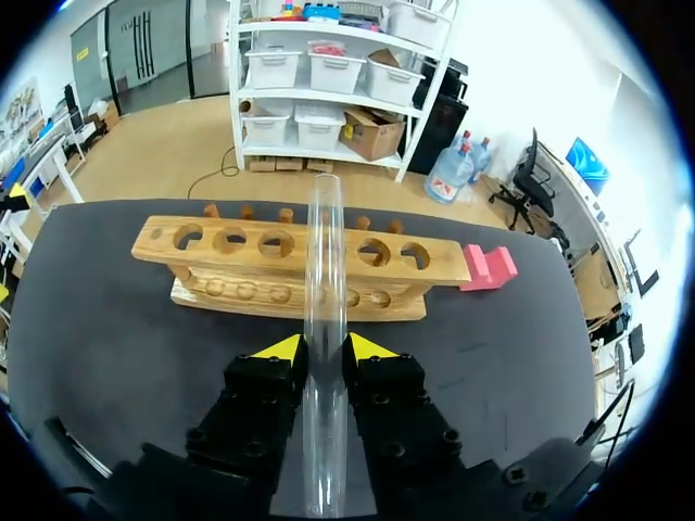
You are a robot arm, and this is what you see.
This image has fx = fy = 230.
The test tube at (324, 359) appears at a camera distance of 10.2cm.
Looking through the camera, the wooden rack at (241, 270) is about 12.7cm away.
Taking point (402, 107) as the reference, point (463, 170) is farther away by 17.9cm.
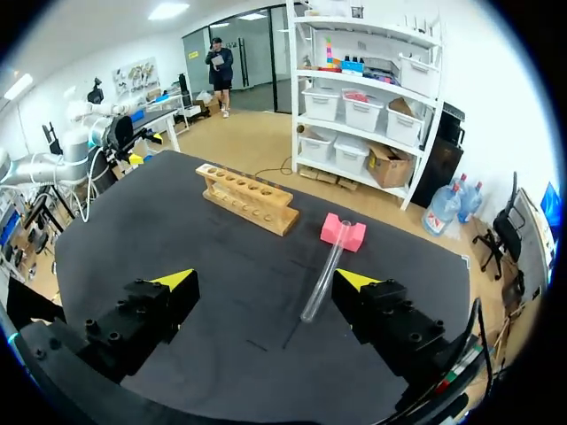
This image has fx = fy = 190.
The pink block at (355, 239) appears at a camera distance of 31.3cm.
Looking through the camera, the test tube at (323, 283) is about 28.3cm away.
Taking point (397, 205) as the reference, point (252, 92) is farther away by 196.6cm.
